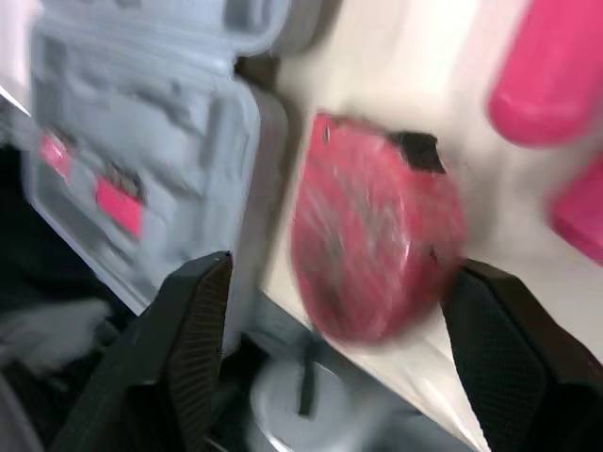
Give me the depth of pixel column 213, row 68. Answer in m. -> 0.13 m
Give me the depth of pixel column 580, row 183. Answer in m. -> 0.07 m
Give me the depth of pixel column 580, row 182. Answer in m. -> 0.08 m
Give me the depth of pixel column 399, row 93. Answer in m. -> 0.11 m
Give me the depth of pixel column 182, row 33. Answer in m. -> 0.14 m
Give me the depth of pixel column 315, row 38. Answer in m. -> 0.12 m
